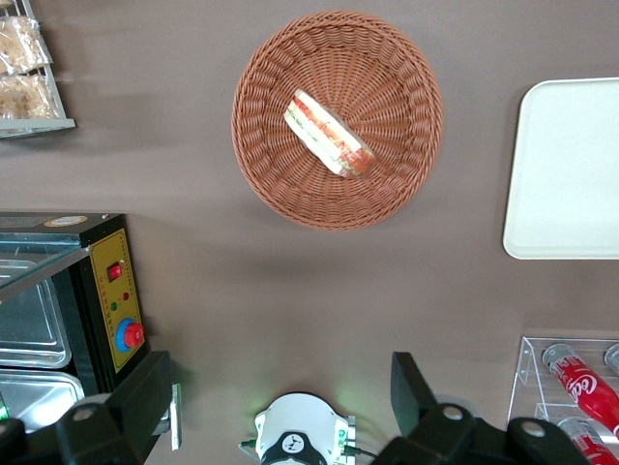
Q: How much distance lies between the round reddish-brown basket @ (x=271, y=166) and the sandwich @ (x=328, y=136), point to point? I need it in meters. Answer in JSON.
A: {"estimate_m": 0.136}
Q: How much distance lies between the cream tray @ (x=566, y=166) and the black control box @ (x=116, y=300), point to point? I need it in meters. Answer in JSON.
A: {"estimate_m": 0.741}
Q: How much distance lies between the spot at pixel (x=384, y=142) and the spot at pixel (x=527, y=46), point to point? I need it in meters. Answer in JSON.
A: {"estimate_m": 0.226}
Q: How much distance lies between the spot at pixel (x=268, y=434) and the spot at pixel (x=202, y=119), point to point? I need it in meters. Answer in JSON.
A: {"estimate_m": 0.556}
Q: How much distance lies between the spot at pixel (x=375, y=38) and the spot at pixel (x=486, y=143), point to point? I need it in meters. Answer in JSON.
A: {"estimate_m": 0.222}
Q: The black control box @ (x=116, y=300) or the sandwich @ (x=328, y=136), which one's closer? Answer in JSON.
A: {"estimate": "sandwich"}
